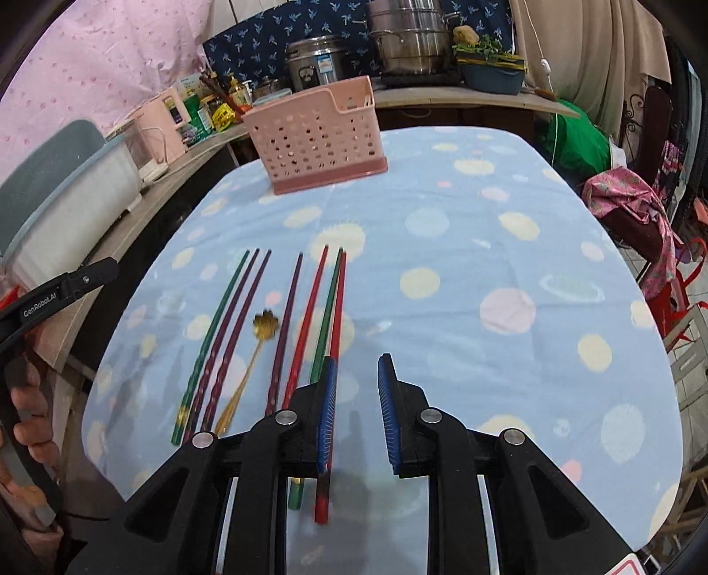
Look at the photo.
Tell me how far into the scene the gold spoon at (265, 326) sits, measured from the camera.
23.4 centimetres

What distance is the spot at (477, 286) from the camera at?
21.4 centimetres

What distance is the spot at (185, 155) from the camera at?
65.0 centimetres

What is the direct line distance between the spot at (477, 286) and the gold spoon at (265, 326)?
18.6 centimetres

